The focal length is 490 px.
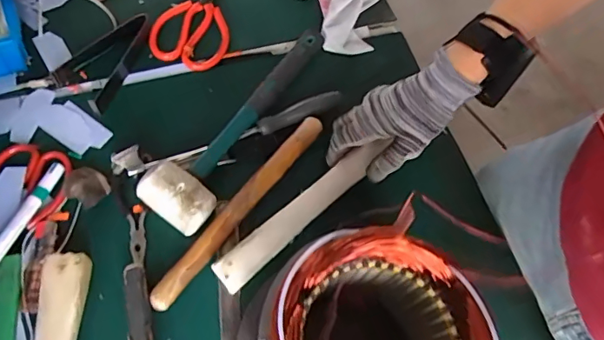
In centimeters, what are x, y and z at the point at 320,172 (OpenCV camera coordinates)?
(1.9, 0.2, 53.0)

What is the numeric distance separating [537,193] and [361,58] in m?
0.249

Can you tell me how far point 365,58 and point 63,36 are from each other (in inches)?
14.55

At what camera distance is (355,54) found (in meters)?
0.601

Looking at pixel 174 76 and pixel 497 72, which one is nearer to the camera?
pixel 497 72

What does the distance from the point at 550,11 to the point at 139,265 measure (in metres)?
0.429

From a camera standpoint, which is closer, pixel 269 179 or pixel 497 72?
pixel 497 72

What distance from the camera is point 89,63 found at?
53.5 centimetres

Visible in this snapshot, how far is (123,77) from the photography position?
544 mm

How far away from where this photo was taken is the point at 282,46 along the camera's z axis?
59.5 centimetres

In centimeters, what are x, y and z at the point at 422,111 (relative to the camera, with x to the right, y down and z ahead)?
(11.3, -5.6, 46.5)

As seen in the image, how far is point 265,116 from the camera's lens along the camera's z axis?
53.5 centimetres

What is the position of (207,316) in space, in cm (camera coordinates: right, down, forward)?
(-9.1, 13.9, 47.0)

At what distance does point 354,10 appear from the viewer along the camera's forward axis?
0.608 meters

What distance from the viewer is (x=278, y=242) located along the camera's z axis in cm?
47.8

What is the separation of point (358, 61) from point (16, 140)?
40.9cm

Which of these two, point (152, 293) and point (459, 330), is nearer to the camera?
point (459, 330)

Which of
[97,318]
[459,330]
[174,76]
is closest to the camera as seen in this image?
[459,330]

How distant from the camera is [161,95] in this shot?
0.556m

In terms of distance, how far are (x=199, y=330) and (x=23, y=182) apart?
0.786 feet

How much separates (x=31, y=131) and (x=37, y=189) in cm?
8.0

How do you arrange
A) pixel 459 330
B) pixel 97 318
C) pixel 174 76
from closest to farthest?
pixel 459 330 < pixel 97 318 < pixel 174 76

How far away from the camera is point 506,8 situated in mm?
433
